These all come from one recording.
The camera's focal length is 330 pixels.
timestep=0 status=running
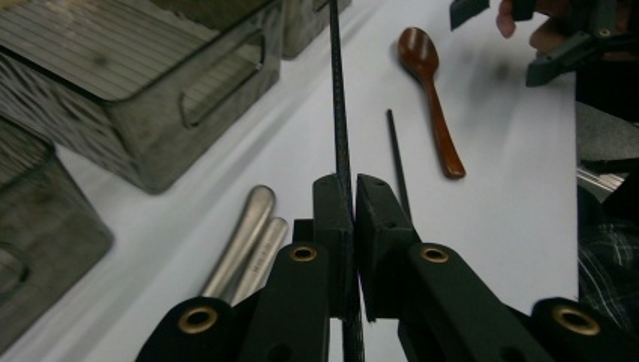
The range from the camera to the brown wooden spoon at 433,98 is 28.5 cm.
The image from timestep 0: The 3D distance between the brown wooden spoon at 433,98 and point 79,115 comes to 25.5 cm.
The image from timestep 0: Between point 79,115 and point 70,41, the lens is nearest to point 79,115.
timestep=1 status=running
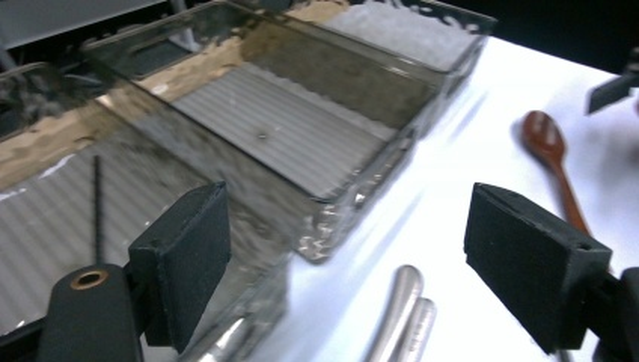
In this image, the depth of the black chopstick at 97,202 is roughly 25.9 cm.
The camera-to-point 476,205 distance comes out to 8.8 cm.
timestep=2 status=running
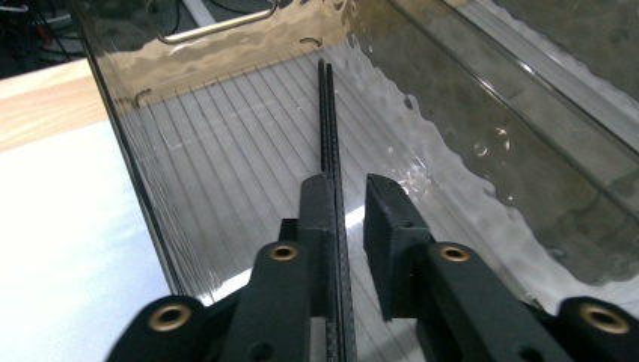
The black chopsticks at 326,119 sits 23.1 cm from the camera.
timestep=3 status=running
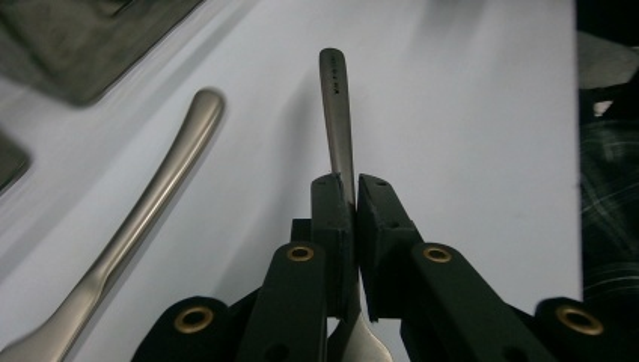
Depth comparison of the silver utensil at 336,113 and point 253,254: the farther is point 253,254.
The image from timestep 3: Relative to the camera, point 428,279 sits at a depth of 6.2 cm.
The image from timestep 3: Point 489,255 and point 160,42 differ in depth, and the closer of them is point 489,255.
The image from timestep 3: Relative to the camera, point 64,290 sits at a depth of 13.0 cm.
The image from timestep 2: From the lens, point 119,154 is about 21.1 cm away.
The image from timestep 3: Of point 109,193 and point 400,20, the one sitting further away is point 400,20.
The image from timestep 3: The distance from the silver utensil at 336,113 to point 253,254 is 7.2 cm.
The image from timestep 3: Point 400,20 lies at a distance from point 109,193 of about 22.1 cm.
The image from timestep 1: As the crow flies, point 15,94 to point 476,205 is 33.2 cm.
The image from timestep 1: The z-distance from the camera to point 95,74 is 27.8 cm.
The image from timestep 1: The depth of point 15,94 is 25.3 cm.
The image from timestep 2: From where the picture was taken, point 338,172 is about 20.9 cm away.
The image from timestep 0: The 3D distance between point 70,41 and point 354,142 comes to 25.7 cm.
